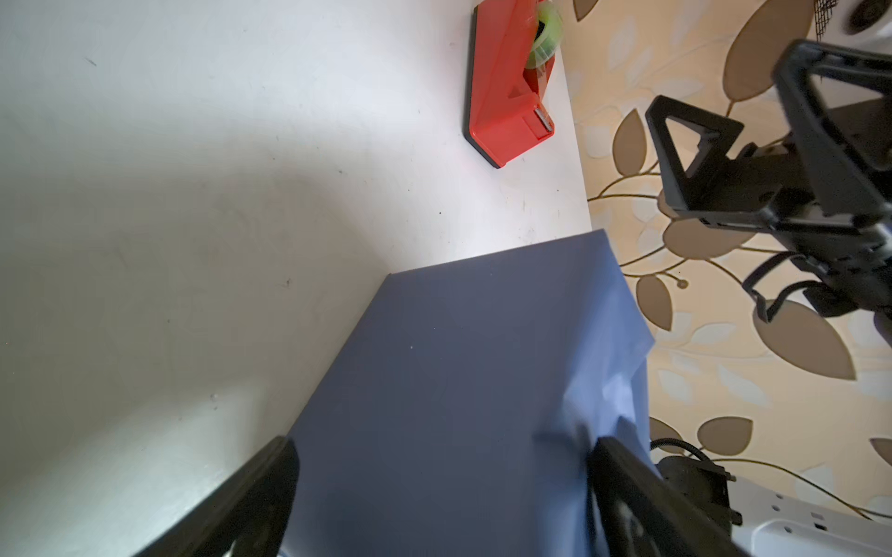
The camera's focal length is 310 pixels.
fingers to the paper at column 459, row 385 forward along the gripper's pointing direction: 21 millimetres
